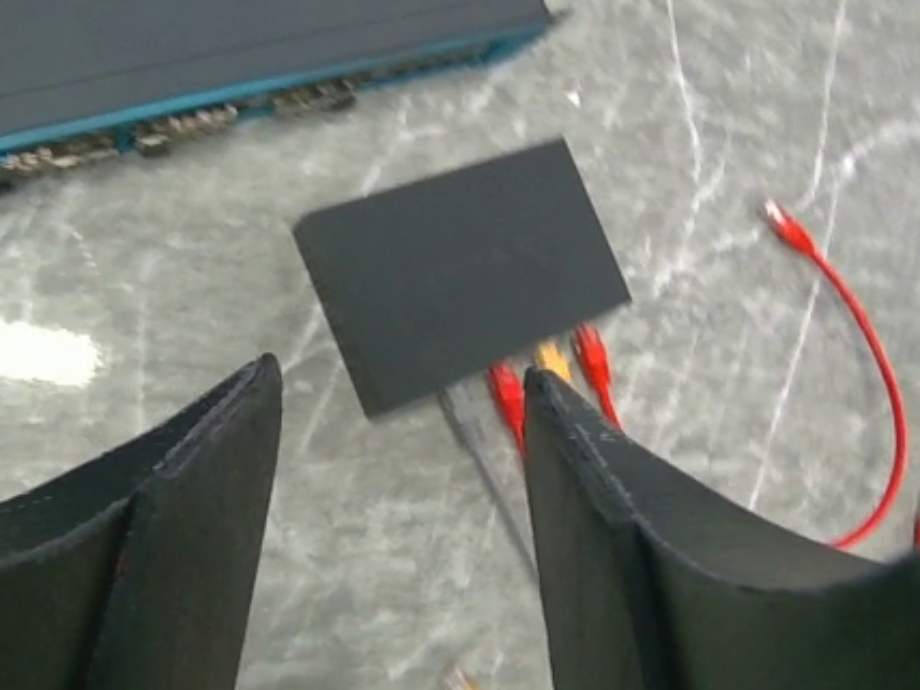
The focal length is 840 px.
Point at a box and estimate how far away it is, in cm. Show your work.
Pixel: (458, 267)
Opposite edges: (426, 179), (499, 360)
Size in the image = sqrt((499 - 426)^2 + (360 - 179)^2) = 195 px
True size: about 9.7 cm
Distance = focal length * true size / size in the image = 840 * 9.7 / 195 = 41.8 cm
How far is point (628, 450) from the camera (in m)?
0.103
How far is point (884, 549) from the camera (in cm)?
52.7
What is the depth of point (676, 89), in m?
0.543
